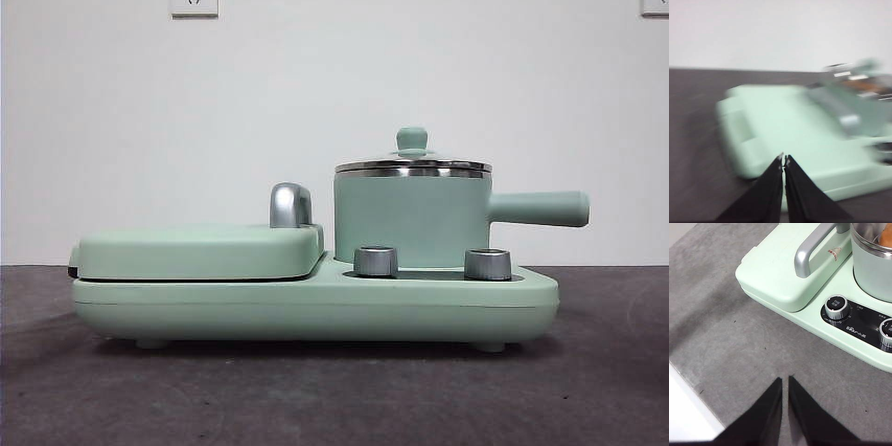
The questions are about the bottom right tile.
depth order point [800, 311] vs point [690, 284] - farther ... point [690, 284]
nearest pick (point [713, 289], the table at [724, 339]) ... the table at [724, 339]
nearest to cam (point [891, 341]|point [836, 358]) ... point [891, 341]
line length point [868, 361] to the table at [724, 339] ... 29cm
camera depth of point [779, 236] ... 42cm
